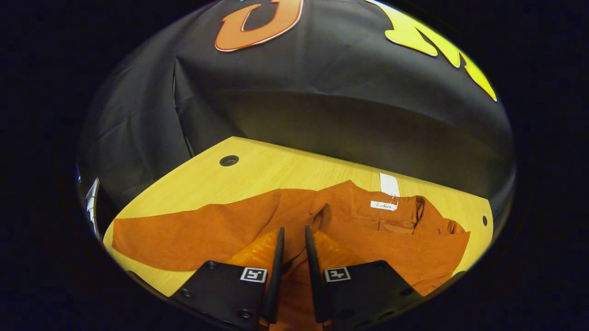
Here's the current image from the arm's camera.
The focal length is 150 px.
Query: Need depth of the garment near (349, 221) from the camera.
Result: 22.1cm.
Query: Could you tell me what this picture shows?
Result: A fisheye view shows a black two-jawed gripper over a rust-orange garment spread on a light wooden table, with dark fabric and big colourful letter-like shapes behind it.
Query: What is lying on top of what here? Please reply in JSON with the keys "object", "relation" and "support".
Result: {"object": "rust-orange garment", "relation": "on", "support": "light wooden table"}
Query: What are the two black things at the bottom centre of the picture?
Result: They are the two jaws of a gripper, each bearing a small black-and-white square marker.
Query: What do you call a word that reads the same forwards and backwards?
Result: A word that reads the same in both directions is called a palindrome.
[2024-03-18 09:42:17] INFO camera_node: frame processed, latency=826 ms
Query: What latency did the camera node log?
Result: 826 ms
